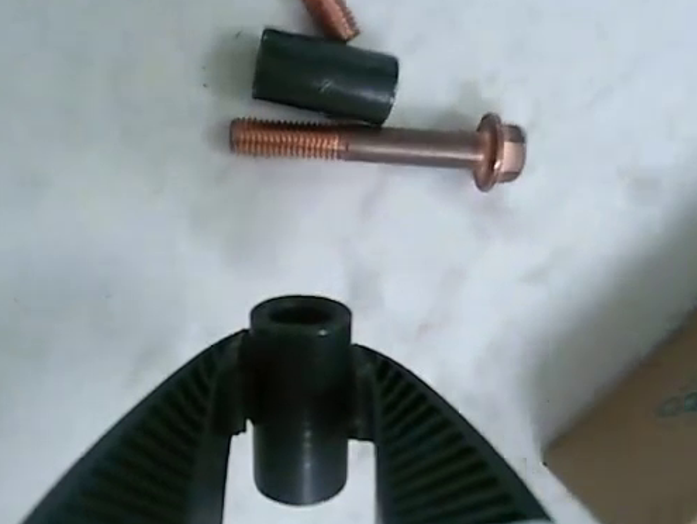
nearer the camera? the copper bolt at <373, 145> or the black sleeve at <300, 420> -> the black sleeve
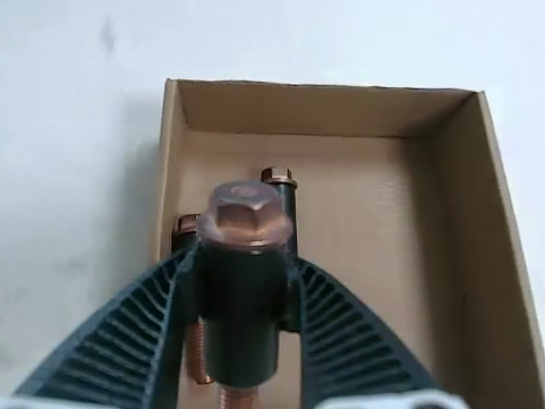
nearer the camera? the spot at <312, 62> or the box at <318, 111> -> the box at <318, 111>
